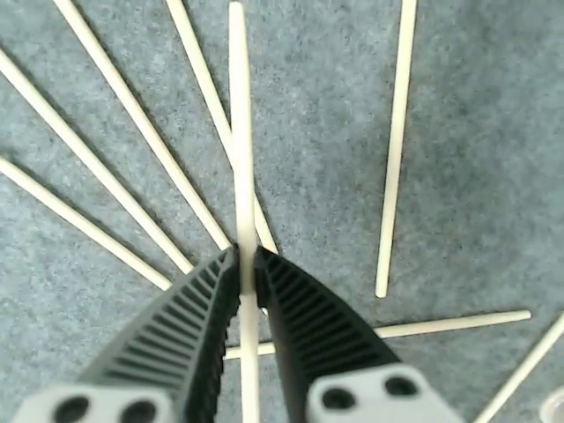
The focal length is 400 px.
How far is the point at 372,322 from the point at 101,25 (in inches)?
7.61

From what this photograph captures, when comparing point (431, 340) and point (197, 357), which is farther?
point (431, 340)

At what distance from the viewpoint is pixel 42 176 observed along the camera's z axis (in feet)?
0.615

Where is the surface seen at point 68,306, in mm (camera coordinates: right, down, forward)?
(-112, 49, 212)

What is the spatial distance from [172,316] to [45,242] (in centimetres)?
13.8

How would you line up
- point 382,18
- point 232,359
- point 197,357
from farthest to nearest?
point 232,359, point 382,18, point 197,357

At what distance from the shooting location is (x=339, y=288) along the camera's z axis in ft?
0.692

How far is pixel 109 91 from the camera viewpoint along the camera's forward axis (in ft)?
0.572

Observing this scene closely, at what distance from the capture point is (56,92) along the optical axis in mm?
175

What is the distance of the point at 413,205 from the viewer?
0.639 ft

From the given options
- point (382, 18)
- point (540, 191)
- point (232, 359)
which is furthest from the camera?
point (232, 359)

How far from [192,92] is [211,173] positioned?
37 mm

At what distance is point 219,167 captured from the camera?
0.612 ft

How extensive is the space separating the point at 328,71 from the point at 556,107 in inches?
4.15

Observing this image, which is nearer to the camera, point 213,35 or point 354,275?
point 213,35

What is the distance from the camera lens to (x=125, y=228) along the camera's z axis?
197mm

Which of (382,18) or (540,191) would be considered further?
(540,191)

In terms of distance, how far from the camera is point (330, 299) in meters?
0.102

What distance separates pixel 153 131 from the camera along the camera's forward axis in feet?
0.588

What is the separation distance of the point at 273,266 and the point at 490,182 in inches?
5.10

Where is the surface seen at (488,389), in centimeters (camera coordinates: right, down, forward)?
(12.3, 10.4, 23.5)

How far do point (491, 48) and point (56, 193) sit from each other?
20.7cm

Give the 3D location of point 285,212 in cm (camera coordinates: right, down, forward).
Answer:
(0.2, 0.0, 19.5)
